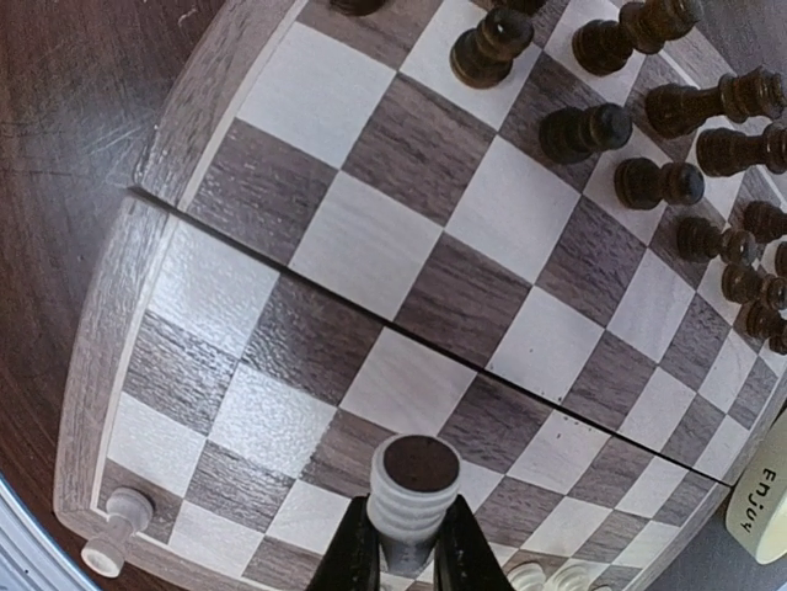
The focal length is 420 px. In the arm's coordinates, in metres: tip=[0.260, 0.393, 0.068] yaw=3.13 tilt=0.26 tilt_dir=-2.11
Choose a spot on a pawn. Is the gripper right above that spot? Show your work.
Pawn: at (643, 185)
Going straight down, the gripper lands at: (406, 515)
Error right in the image ≈ 0.071 m
Error up in the image ≈ 0.080 m
Image right, in the arm's axes = (cos(yaw), sin(yaw)) = (cos(3.13), sin(3.13)) = (-1.000, 0.012)
Image up, in the arm's axes = (-sin(yaw), cos(yaw)) = (-0.012, -1.000)
Move = error right · image right + error up · image up = 0.071 · (-1.000, 0.012) + 0.080 · (-0.012, -1.000) = (-0.072, -0.079) m
New position = tip + move = (0.260, 0.393) + (-0.072, -0.079) = (0.188, 0.314) m
Length of the move = √((-0.072)² + (-0.079)²) = 0.107 m
Lined up (within 0.02 m)? 0.107 ≥ 0.02, so no
